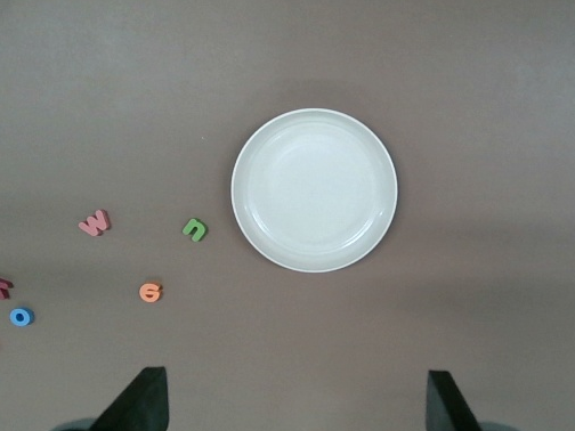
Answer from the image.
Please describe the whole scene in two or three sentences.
A round, pale plate sits empty on a plain grey-brown surface, seen from above. Several small, colourful letter- or number-shaped pieces are scattered to its left. The dark tips of a gripper show at the bottom edge.
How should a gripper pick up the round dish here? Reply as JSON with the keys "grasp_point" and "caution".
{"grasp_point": "the raised rim at one edge", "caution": "grip gently and keep it level, since it may be breakable or slip"}
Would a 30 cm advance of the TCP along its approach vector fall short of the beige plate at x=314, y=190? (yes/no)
Yes
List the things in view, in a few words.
White plate, colourful character-shaped pieces, dark gripper fingers
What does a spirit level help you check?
Whether a surface is level or plumb
